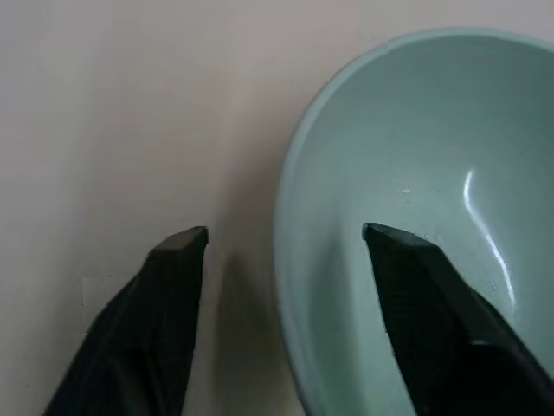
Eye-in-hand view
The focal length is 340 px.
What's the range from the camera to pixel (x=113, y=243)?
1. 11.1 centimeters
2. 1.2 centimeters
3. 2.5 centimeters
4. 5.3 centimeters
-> 1
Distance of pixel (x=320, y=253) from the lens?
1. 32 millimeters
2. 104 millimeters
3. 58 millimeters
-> 2
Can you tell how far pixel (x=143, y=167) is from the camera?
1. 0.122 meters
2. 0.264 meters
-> 1
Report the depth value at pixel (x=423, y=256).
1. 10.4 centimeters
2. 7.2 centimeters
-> 2
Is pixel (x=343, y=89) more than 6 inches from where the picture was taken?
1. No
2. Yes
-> 1
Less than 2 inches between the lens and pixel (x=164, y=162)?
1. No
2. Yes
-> 1
